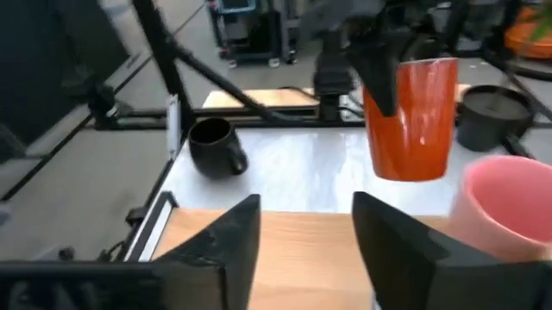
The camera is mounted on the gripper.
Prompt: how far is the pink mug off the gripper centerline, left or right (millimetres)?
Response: right by 197 millimeters

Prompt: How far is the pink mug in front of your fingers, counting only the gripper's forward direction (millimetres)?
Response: 124 millimeters

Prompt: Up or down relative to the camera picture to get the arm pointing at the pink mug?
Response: down

